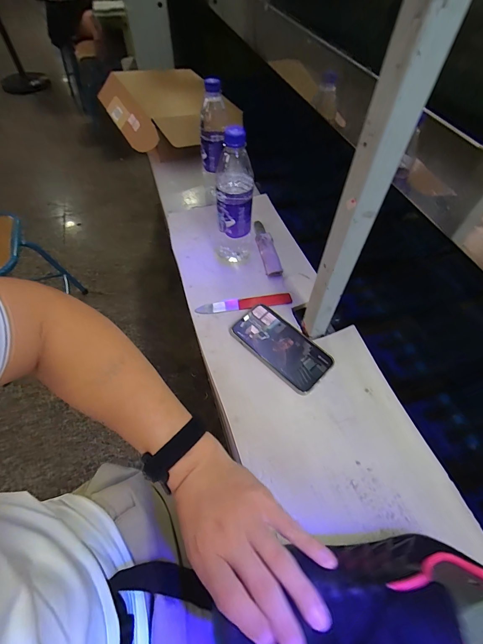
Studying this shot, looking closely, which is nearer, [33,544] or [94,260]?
[33,544]

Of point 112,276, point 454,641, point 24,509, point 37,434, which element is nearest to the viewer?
point 454,641

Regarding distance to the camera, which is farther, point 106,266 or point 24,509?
point 106,266

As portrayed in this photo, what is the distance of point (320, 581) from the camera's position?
258 millimetres

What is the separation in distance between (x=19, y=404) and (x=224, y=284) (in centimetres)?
105.8

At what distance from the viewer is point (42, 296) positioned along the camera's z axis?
30.9 cm

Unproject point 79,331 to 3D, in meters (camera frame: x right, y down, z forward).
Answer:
(-0.166, 0.009, 0.323)

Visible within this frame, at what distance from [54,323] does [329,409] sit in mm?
363

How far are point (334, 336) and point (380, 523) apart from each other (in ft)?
0.838

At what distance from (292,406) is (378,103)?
359 millimetres

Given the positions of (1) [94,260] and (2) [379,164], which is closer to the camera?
(2) [379,164]

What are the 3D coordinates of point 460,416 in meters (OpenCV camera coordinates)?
(0.364, 0.158, 0.524)

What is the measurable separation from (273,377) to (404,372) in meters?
0.264

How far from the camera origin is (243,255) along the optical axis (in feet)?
1.994

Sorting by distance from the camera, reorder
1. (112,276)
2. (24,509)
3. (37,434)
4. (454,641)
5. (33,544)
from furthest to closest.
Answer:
(112,276) > (37,434) > (24,509) > (33,544) > (454,641)

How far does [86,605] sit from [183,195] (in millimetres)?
732

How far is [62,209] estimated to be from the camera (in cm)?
180.7

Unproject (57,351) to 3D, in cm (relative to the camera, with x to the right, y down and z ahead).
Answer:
(-18.1, 3.0, 31.0)

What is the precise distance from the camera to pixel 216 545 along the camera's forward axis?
0.259 metres

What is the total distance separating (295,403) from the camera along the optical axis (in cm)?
45.4

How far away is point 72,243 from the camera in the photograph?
5.546 feet

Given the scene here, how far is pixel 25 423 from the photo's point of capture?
1137 mm

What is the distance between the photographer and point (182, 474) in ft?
1.028
